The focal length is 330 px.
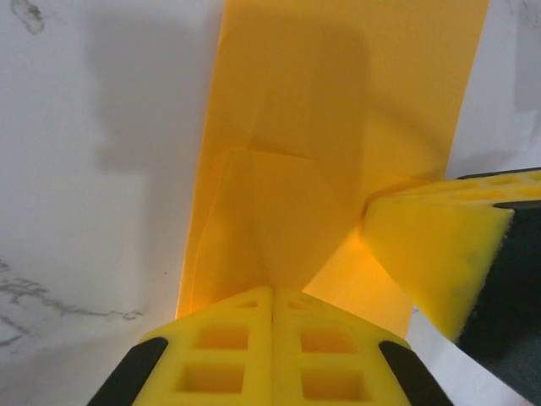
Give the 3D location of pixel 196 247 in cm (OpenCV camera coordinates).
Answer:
(-1.7, 1.1, 7.9)

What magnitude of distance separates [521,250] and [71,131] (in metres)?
0.09

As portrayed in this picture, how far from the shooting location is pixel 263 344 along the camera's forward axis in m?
0.06

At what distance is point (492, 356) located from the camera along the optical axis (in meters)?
0.07

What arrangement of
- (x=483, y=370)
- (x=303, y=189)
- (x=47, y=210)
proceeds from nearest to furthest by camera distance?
1. (x=47, y=210)
2. (x=303, y=189)
3. (x=483, y=370)

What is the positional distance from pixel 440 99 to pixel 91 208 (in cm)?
11.4

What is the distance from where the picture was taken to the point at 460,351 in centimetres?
16.4

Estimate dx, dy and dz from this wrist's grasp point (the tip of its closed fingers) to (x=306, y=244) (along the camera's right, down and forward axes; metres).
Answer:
(0.010, -0.017, 0.000)

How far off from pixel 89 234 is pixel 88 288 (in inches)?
0.45

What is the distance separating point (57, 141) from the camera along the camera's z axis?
6.0cm

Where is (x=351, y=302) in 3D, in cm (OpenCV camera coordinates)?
(2.8, 3.4, 11.2)

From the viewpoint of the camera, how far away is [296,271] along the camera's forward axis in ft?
0.32

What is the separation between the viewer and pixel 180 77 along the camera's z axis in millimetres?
69

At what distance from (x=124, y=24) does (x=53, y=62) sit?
0.048 feet

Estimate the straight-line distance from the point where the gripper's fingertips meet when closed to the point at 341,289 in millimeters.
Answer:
26

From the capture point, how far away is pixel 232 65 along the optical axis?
74mm

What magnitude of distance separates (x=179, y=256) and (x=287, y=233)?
0.098 ft

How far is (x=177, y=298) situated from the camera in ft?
0.26

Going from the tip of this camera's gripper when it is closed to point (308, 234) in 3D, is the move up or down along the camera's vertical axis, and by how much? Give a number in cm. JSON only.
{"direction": "up", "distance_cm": 2.0}

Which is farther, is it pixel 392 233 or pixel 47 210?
pixel 392 233

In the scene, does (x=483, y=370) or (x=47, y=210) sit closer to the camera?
(x=47, y=210)

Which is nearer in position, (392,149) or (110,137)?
(110,137)

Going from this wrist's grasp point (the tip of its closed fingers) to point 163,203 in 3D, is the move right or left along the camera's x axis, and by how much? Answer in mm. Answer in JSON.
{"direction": "left", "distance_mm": 24}

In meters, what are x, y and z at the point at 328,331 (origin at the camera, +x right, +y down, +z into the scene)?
(0.013, 0.028, 0.070)

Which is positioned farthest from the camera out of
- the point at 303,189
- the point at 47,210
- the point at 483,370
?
the point at 483,370

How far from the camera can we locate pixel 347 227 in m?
0.10

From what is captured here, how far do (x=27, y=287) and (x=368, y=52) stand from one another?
0.10 metres
